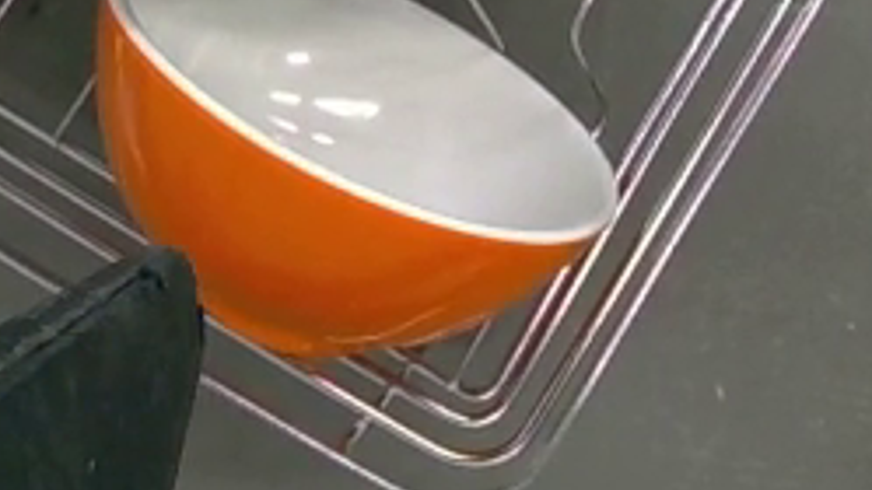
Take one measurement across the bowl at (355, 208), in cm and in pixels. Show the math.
Physical size ≈ 9.8 cm
Edge pixels: (103, 126), (604, 230)
Size in pixels = √((604 - 103)² + (230 - 126)²) = 512 px
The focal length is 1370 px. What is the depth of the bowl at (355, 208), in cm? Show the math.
Depth = focal length · physical size / size in pixels = 1370 · 9.8 / 512 = 26.2 cm
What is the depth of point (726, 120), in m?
0.380
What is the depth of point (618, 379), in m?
0.367
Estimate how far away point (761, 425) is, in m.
0.366
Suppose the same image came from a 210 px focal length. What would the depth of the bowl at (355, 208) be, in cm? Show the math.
Depth = focal length · physical size / size in pixels = 210 · 9.8 / 512 = 4.0 cm
